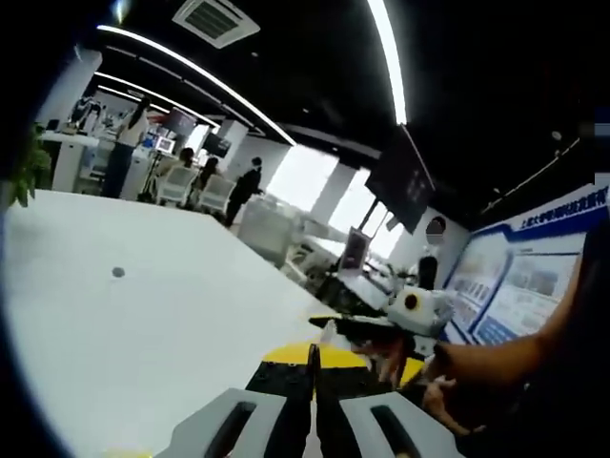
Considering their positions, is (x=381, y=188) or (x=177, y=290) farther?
(x=381, y=188)

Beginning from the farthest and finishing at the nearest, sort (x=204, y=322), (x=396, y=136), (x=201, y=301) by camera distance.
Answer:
(x=396, y=136), (x=201, y=301), (x=204, y=322)

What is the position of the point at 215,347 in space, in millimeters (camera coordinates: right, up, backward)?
(-205, -203, -343)

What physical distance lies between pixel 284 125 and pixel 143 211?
4.76m

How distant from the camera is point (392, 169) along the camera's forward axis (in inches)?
30.51

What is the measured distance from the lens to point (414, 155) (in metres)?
0.81

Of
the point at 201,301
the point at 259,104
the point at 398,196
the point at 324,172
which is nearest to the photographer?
the point at 201,301

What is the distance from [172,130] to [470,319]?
481.6 cm

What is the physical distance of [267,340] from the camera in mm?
459

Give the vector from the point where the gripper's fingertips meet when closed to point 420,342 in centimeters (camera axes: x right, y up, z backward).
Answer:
(15.1, -8.1, -11.1)

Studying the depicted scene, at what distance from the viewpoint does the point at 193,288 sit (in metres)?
0.47

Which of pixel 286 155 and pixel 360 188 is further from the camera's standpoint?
pixel 286 155

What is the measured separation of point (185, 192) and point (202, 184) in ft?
2.02

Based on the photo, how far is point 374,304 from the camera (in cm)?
84.5

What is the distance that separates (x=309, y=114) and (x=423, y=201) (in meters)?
3.66

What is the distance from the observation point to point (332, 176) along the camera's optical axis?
5.03 m

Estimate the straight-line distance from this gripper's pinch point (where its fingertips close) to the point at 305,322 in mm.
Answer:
537

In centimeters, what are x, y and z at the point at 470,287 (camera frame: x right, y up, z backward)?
(230.1, -57.5, -230.9)

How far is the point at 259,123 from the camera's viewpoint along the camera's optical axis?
5061mm

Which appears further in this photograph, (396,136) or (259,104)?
(259,104)

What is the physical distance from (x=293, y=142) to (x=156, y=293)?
5759 mm

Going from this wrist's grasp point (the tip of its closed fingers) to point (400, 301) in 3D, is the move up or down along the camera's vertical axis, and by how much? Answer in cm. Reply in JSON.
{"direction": "down", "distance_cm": 2.6}

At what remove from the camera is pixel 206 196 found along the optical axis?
260.2cm

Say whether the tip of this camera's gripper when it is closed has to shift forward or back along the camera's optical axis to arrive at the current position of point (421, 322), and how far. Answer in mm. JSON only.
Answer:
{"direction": "forward", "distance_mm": 115}

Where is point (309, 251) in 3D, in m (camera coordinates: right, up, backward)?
(-0.071, -0.030, -2.364)

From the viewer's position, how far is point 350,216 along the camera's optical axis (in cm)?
484.6

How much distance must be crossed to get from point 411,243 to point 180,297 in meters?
4.40
